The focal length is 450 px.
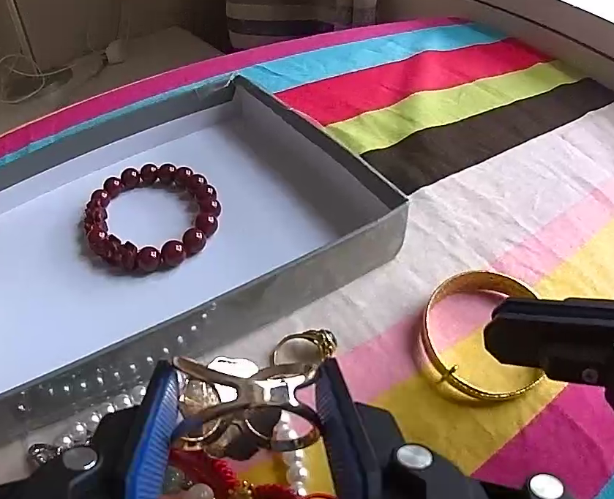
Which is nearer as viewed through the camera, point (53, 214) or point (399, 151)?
point (53, 214)

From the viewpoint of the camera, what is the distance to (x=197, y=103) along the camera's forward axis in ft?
0.94

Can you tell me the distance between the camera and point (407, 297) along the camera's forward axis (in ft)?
0.64

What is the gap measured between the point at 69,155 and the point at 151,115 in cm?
6.0

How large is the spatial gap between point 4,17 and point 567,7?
3.413 feet

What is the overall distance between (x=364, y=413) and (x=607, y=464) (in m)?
0.12

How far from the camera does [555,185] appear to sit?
0.25 metres

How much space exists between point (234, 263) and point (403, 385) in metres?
0.10

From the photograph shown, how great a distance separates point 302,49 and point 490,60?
190 millimetres

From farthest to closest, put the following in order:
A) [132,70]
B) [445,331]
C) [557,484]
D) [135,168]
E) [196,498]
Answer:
[132,70], [135,168], [445,331], [196,498], [557,484]

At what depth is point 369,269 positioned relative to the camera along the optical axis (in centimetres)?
20.3

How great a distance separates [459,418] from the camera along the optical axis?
154mm

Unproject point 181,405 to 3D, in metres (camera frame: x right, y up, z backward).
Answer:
(-0.031, -0.039, -0.106)

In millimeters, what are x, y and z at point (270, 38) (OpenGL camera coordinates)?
(-59, 393, -773)

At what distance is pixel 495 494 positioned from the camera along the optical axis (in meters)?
0.07

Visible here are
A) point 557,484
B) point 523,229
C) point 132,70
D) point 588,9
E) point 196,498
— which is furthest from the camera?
point 132,70

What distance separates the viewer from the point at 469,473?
0.14m

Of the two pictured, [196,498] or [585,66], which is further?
[585,66]

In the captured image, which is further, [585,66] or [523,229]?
[585,66]

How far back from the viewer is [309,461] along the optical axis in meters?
0.14

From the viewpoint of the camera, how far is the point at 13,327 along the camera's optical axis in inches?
7.09

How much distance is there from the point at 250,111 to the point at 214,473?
0.23 m

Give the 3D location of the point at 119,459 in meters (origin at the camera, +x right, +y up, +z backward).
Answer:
(-0.035, -0.041, -0.075)
